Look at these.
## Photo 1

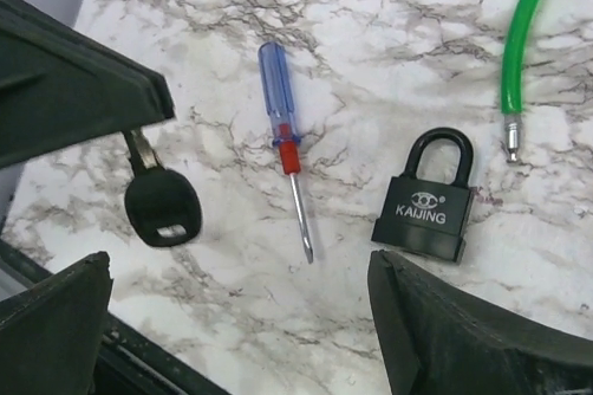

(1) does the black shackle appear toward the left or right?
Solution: right
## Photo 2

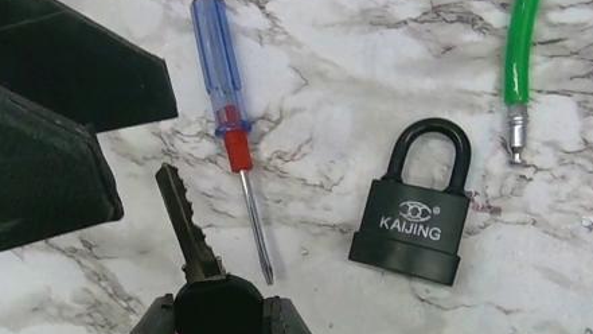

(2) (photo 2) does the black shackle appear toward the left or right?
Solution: right
